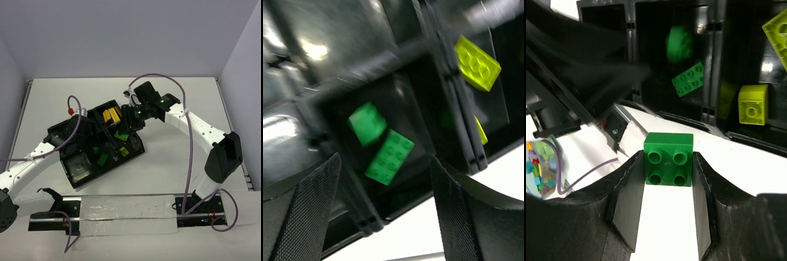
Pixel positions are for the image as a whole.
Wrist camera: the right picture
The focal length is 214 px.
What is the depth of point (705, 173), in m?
0.100
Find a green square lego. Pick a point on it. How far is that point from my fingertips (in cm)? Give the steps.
Where the fingertips would meet: pixel (668, 155), depth ~ 14.9 cm
Green square lego: pixel (668, 157), depth ~ 14.9 cm
Ahead = object depth - fingertip depth = 14.9 - 14.9 = 0.0 cm
Right of the fingertips ~ 0.0 cm
Down from the fingertips ~ 0.2 cm
Total distance = sqrt(ahead**2 + right**2 + down**2) = sqrt(0.0**2 + 0.0**2 + 0.2**2) = 0.2 cm
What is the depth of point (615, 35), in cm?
25.2
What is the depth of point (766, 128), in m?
0.280
